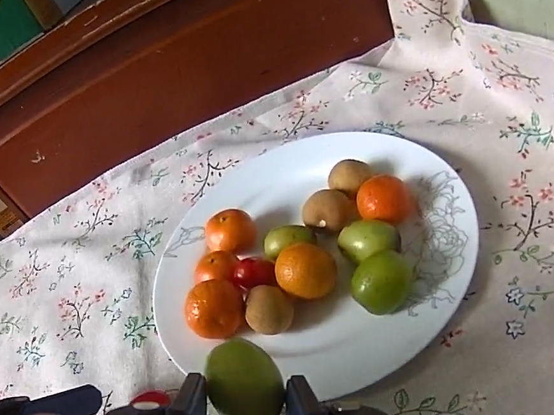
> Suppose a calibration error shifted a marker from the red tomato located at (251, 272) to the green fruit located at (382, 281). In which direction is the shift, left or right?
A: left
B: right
B
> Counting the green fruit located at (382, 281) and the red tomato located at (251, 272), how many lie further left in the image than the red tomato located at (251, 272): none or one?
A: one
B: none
B
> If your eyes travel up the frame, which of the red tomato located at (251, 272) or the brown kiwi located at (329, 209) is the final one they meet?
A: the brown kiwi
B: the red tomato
A
